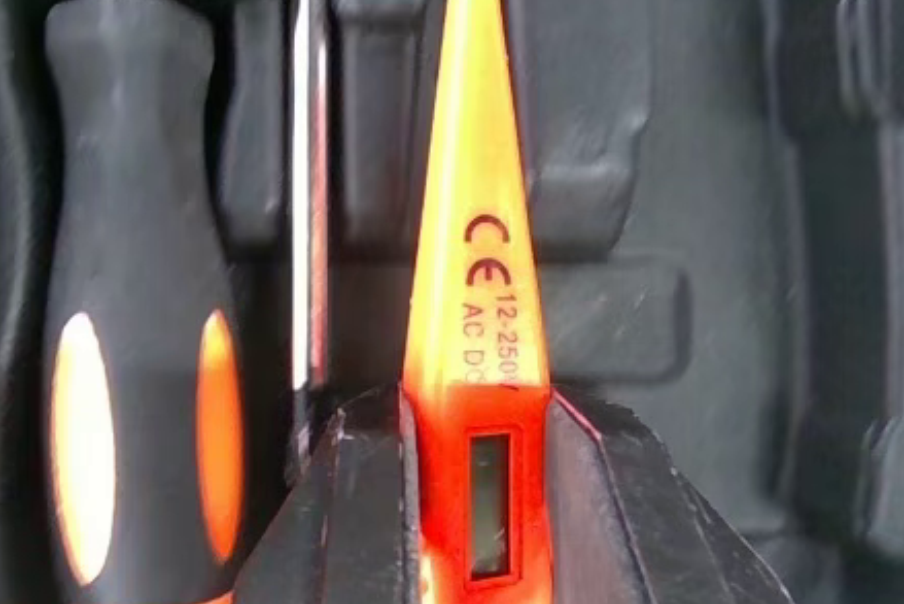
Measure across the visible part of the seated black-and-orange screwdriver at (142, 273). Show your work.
Physical span ≈ 2.0 cm
Opposite edges: (52, 278), (224, 270)
Span in pixels = √((224 - 52)² + (278 - 270)²) = 172 px
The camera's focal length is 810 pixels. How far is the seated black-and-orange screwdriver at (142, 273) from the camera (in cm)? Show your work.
Depth = focal length × physical span / span in pixels = 810 × 2.0 / 172 = 9.4 cm
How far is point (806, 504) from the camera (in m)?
0.125
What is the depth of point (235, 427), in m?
0.098
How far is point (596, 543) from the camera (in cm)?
7.3
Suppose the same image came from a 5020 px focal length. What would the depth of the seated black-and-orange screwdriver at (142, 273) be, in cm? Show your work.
Depth = focal length × physical span / span in pixels = 5020 × 2.0 / 172 = 58.4 cm
